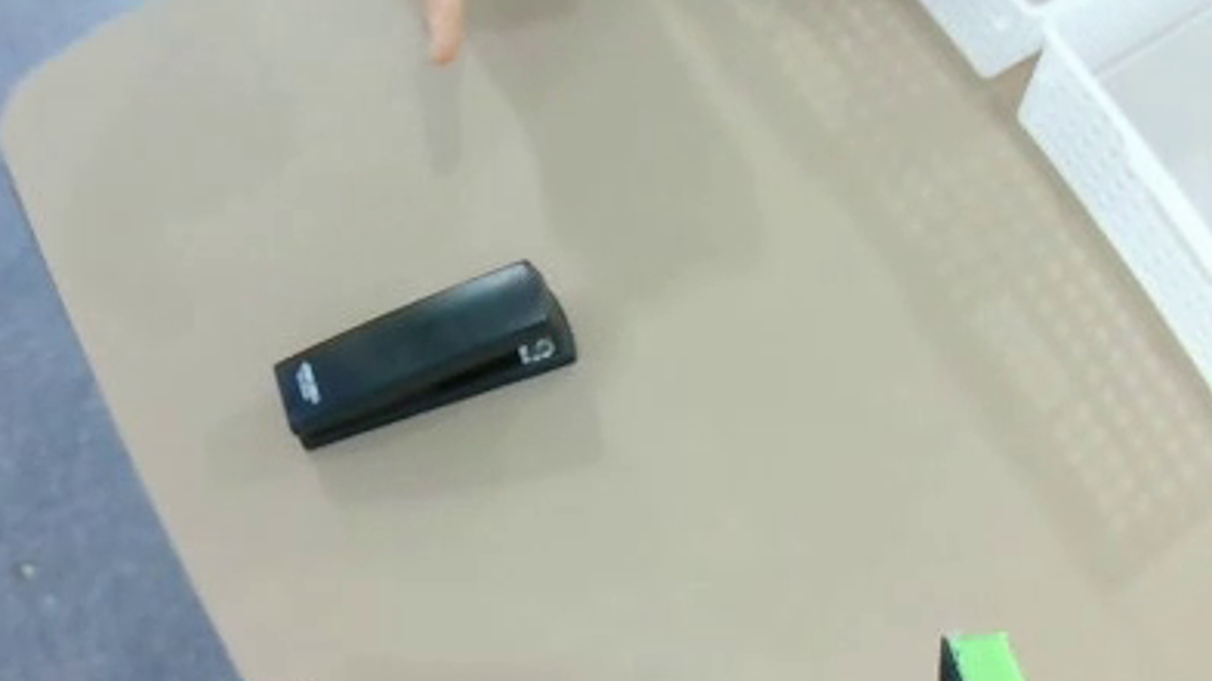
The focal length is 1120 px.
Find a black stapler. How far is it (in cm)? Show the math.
Position in the image: (488, 334)
Edges: (282, 400), (560, 307)
Size in the image = √((560 - 282)² + (400 - 307)²) = 293 px
True size ≈ 11.4 cm
Depth = focal length × true size / size in the image = 1120 × 11.4 / 293 = 43.6 cm
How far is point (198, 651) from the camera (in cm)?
133.2
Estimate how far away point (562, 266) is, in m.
0.478
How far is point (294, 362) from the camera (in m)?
0.432
